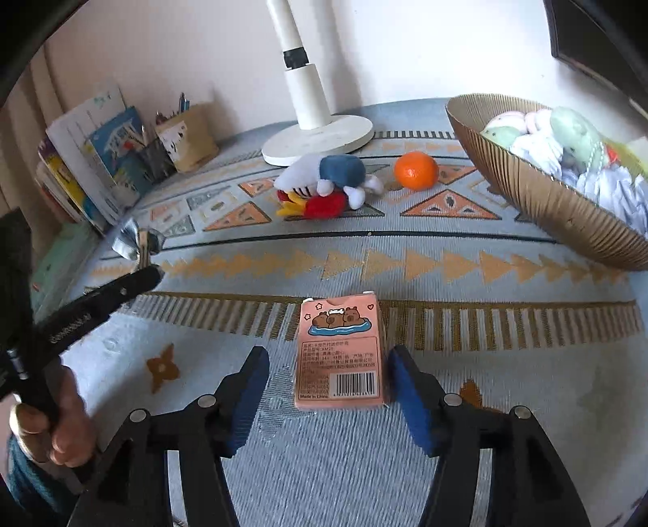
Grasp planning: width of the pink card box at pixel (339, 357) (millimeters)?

40

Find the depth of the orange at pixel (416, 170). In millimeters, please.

181

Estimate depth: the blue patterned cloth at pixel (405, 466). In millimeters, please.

89

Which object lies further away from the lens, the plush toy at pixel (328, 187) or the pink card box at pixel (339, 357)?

plush toy

